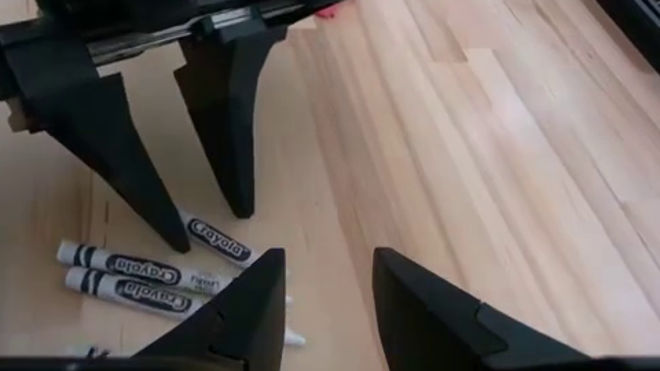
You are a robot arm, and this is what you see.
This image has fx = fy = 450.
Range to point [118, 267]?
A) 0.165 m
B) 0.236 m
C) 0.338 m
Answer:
A) 0.165 m
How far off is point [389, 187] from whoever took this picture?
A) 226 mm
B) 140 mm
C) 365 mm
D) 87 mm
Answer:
A) 226 mm
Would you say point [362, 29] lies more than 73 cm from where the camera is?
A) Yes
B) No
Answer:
B) No
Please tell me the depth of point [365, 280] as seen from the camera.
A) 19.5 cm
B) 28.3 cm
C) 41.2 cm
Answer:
A) 19.5 cm
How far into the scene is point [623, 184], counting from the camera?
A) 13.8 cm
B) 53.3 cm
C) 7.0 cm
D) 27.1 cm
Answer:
D) 27.1 cm
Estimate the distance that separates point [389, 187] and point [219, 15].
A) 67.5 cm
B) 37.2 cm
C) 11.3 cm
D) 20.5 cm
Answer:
C) 11.3 cm
